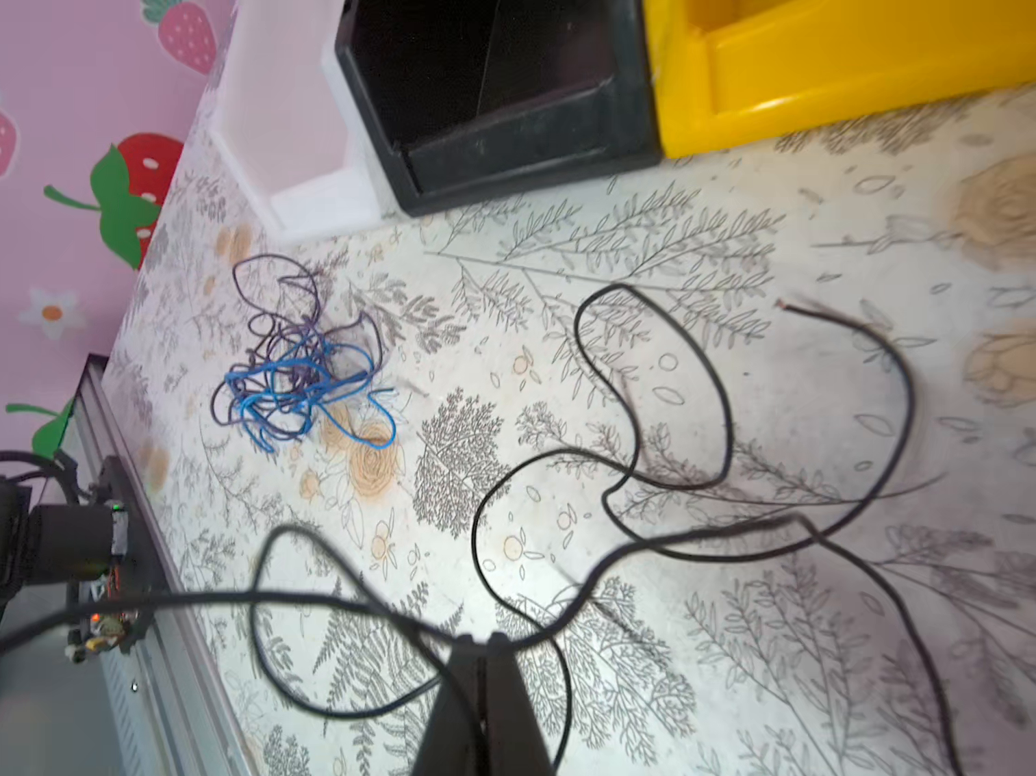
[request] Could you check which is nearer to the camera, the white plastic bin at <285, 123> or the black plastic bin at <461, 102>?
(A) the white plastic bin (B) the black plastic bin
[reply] (B) the black plastic bin
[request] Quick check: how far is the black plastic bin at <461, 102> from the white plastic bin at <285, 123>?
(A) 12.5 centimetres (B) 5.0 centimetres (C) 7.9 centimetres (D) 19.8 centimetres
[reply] (A) 12.5 centimetres
